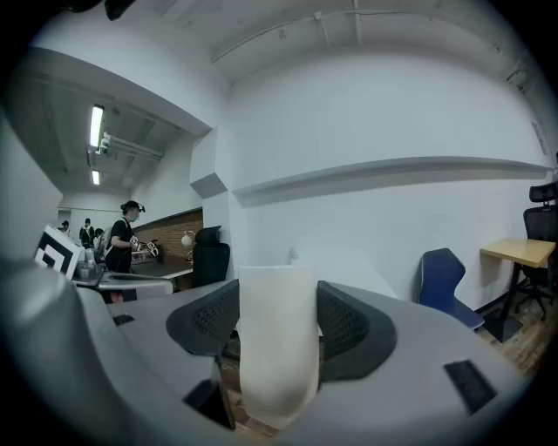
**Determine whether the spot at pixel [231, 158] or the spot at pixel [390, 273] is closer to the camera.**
the spot at pixel [390, 273]

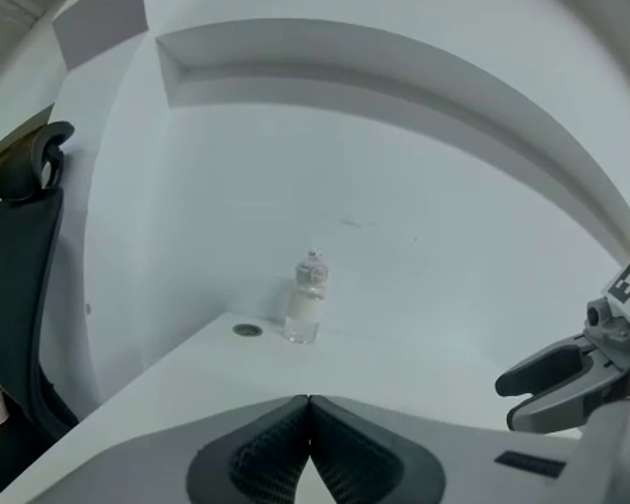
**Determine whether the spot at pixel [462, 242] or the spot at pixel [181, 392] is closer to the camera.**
the spot at pixel [181, 392]

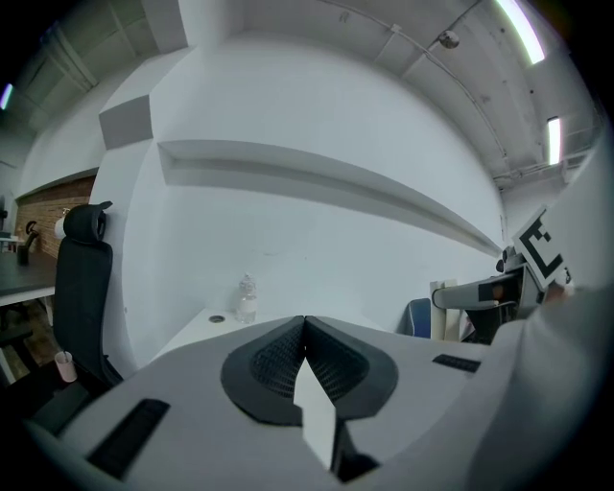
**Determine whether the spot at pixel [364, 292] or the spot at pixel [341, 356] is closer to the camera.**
the spot at pixel [341, 356]

